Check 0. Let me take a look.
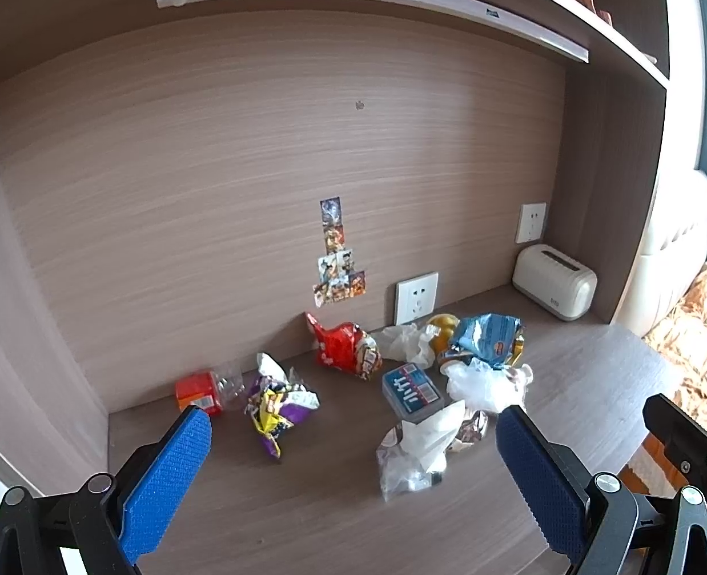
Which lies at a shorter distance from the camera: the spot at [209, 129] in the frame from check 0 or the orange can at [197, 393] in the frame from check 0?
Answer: spot at [209, 129] in the frame from check 0
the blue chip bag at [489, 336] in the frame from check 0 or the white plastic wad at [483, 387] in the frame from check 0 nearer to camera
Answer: white plastic wad
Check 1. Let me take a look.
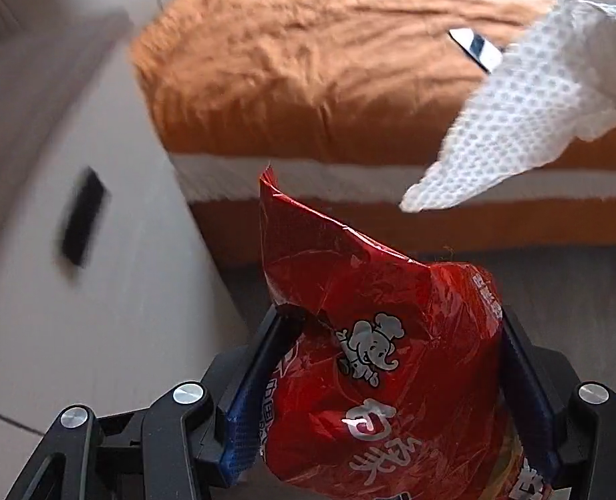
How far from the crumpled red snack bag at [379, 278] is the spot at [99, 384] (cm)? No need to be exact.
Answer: 29
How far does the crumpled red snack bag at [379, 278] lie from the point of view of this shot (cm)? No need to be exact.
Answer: 8
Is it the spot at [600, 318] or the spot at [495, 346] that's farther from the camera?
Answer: spot at [600, 318]
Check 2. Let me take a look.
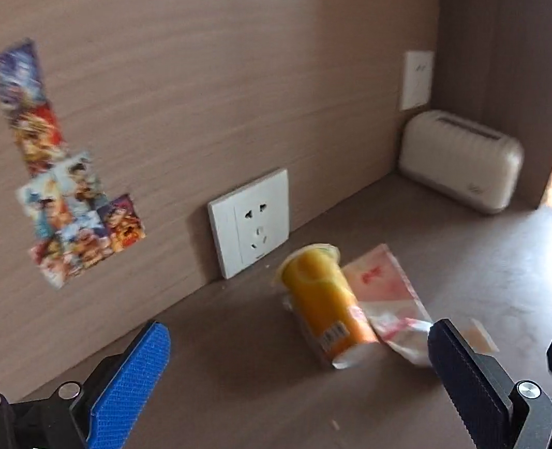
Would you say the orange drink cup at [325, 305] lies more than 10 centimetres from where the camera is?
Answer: yes
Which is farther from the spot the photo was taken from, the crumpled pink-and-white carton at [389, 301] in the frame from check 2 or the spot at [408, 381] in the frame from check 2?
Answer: crumpled pink-and-white carton at [389, 301] in the frame from check 2
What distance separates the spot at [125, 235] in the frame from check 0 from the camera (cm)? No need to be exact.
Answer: 34
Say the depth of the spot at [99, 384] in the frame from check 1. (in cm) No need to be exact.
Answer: 29
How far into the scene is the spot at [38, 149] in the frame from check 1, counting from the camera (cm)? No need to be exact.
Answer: 20
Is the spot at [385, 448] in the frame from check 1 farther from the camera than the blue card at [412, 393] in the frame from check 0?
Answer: no
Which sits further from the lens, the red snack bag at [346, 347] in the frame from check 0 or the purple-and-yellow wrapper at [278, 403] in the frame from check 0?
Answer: red snack bag
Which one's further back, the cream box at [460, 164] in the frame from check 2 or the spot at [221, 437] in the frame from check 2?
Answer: cream box at [460, 164] in the frame from check 2
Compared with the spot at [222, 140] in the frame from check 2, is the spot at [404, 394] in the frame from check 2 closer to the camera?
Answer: yes
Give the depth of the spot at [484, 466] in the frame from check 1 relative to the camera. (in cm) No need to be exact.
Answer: 8
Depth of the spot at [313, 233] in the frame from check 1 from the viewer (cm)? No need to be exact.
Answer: 9
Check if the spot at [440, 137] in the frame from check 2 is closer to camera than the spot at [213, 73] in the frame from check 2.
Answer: no
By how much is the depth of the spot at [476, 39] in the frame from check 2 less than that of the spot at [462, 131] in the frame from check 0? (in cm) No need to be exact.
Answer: 15
